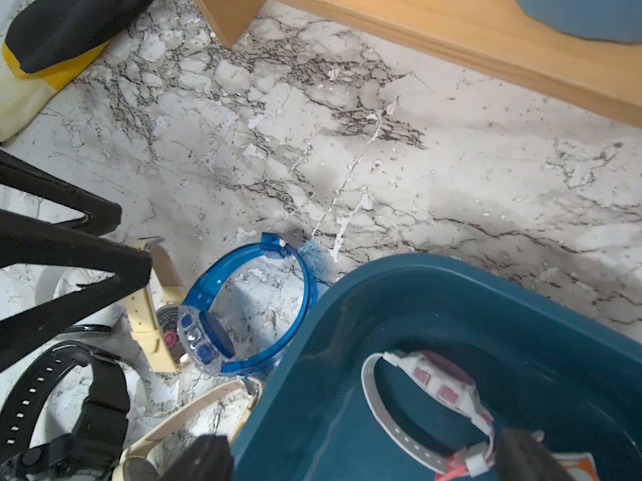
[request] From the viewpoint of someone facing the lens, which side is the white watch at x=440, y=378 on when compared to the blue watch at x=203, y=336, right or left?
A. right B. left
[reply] B. left
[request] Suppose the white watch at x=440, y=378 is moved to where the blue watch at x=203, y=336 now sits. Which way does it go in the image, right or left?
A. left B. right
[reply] A. left
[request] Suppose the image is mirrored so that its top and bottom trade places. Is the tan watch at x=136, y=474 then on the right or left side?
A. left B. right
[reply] A. left
